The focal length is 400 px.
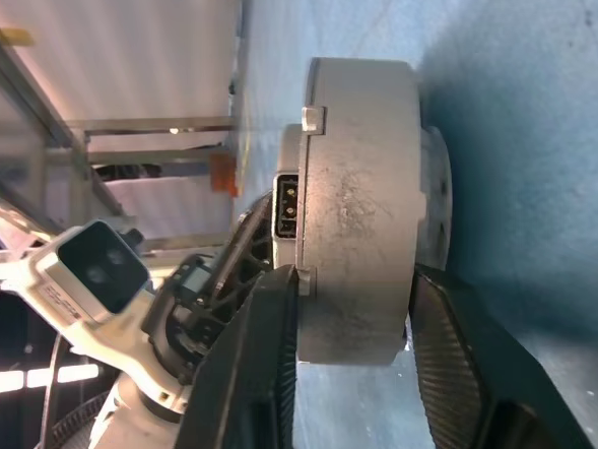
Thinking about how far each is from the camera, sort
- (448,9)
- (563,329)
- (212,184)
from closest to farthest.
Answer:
(563,329), (448,9), (212,184)

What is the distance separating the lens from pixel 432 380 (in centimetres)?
7.8

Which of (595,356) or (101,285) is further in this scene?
(101,285)

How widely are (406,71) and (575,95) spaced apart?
3.8 cm

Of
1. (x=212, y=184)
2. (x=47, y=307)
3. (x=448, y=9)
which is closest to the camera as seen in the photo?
(x=448, y=9)

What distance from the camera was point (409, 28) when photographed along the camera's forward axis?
0.148 metres

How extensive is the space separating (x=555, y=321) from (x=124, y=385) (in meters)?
0.206

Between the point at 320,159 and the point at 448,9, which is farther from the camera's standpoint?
the point at 448,9

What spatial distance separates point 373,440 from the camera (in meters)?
0.205

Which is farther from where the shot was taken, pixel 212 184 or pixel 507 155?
pixel 212 184

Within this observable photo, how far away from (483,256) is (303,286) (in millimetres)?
53

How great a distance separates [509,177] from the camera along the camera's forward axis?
0.328 feet

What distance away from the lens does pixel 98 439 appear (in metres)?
0.206

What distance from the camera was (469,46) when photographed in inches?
4.46

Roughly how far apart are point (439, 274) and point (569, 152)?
37 millimetres

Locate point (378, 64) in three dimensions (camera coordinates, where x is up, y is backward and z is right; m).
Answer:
(0.041, -0.104, 0.021)

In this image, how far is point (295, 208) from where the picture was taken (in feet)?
0.331

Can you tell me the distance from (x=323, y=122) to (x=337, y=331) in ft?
0.163

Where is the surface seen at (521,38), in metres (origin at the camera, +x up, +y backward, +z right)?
(0.044, -0.094, 0.053)

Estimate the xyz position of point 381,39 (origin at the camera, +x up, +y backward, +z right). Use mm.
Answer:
(79, -172, 35)

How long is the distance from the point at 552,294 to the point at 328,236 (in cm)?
5.2

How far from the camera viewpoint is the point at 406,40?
151 millimetres

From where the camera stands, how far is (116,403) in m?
0.214
